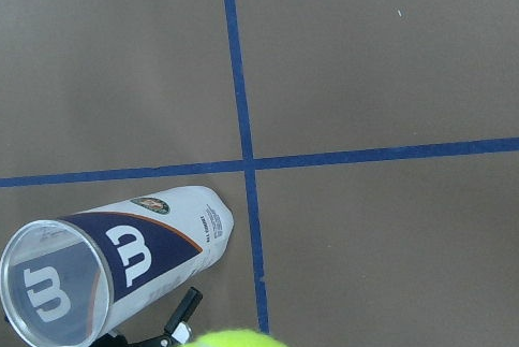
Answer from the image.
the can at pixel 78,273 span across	7 cm
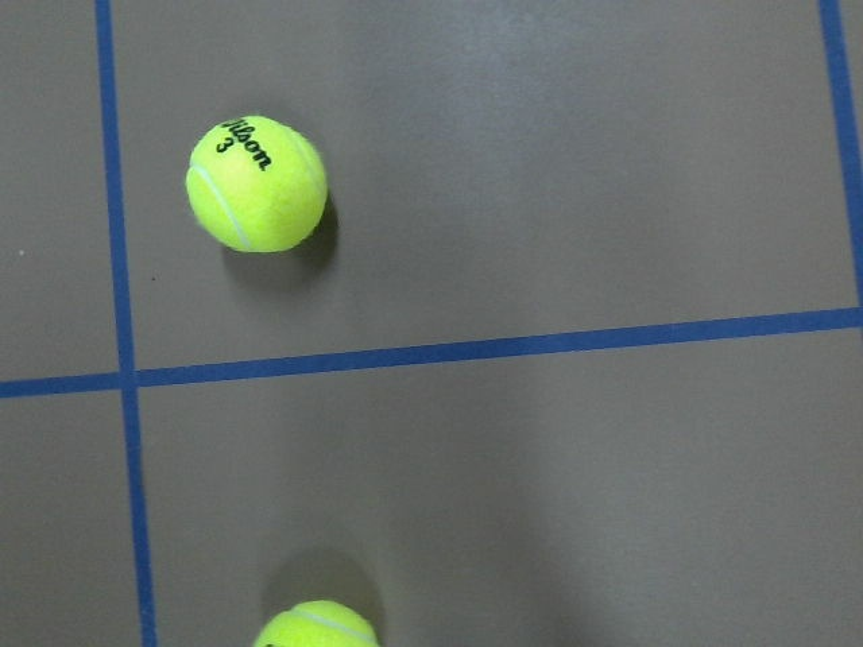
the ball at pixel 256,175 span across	6 cm
